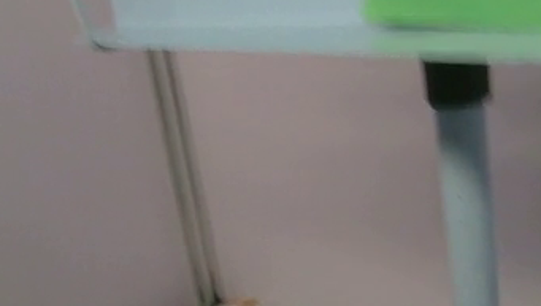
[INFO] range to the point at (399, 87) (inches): 27.9
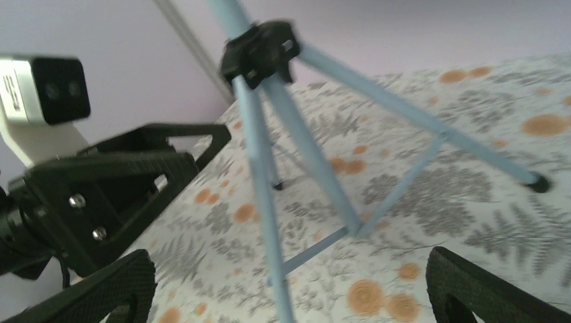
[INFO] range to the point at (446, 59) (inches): 20.3
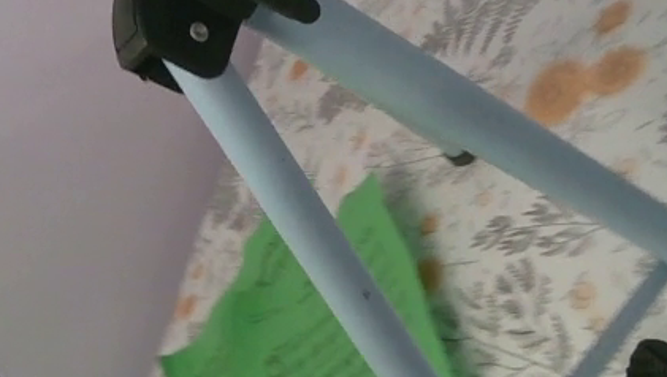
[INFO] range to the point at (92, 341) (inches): 29.7
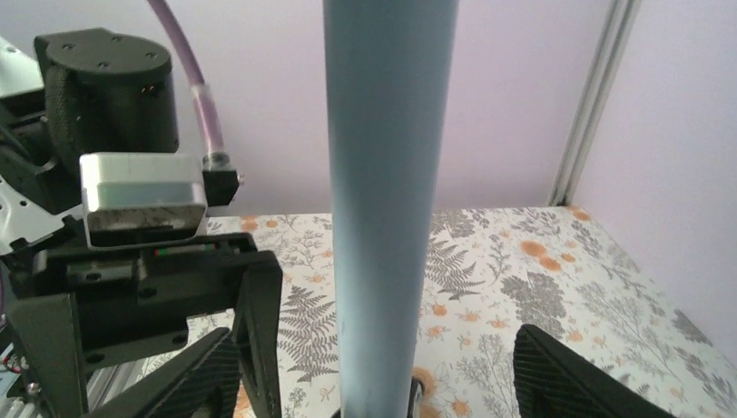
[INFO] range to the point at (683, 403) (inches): 16.5
